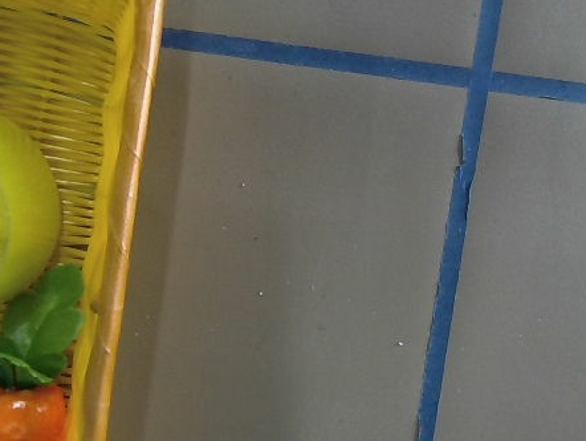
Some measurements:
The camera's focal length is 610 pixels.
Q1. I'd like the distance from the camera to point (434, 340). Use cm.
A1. 31.7 cm.

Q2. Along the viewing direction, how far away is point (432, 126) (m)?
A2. 0.310 m.

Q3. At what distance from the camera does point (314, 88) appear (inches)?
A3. 12.4 in.

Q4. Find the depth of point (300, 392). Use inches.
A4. 12.8 in.

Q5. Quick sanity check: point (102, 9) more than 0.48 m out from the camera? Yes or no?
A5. No.

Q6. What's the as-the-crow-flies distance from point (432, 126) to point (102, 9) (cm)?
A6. 17.0 cm.

